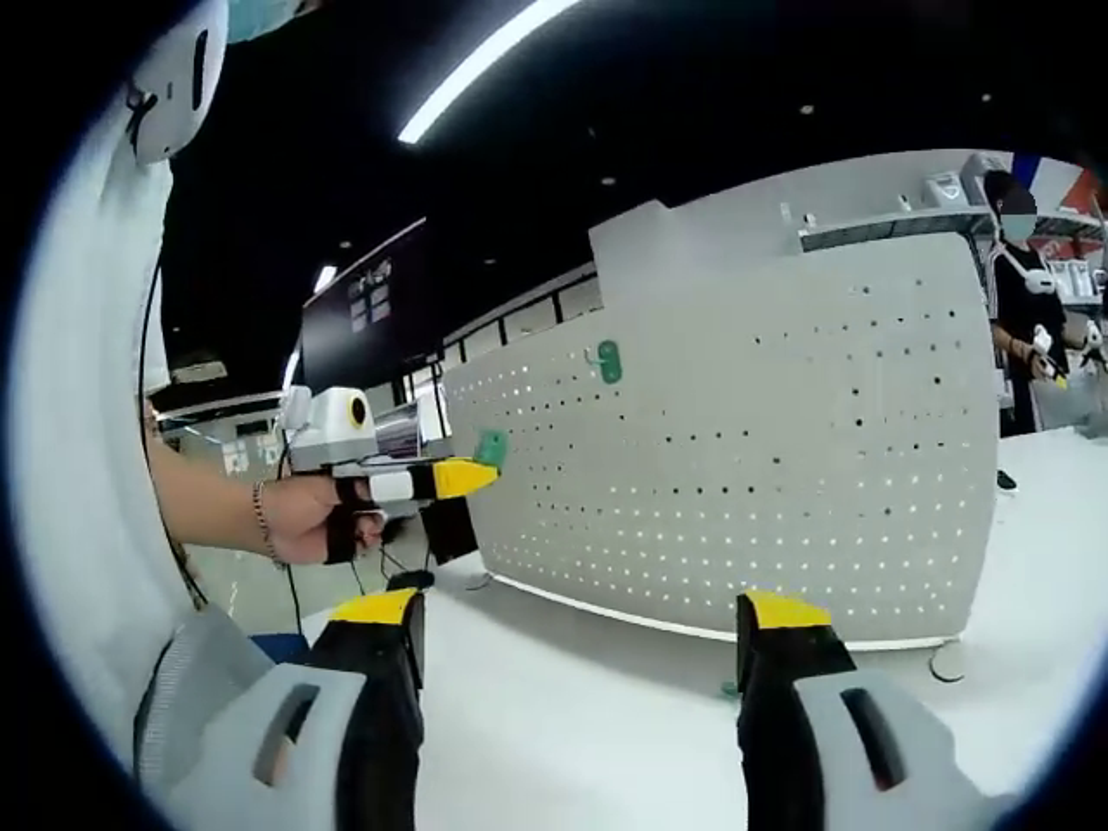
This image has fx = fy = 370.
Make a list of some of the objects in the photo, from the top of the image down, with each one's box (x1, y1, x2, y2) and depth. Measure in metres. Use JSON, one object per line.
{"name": "black television screen", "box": [301, 220, 440, 393], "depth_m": 0.785}
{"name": "white pegboard", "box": [445, 235, 997, 642], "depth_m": 0.254}

